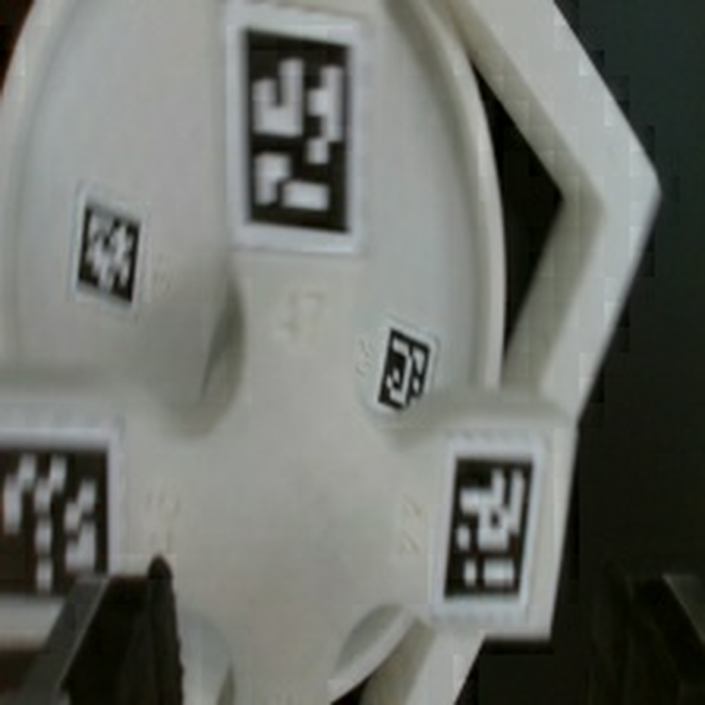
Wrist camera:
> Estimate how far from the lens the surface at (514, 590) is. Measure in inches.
About 4.6 inches.
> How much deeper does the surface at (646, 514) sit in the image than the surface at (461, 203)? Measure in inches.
About 1.9 inches.
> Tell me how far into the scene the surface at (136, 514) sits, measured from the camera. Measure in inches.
About 3.9 inches.
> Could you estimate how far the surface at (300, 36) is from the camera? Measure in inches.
About 3.5 inches.
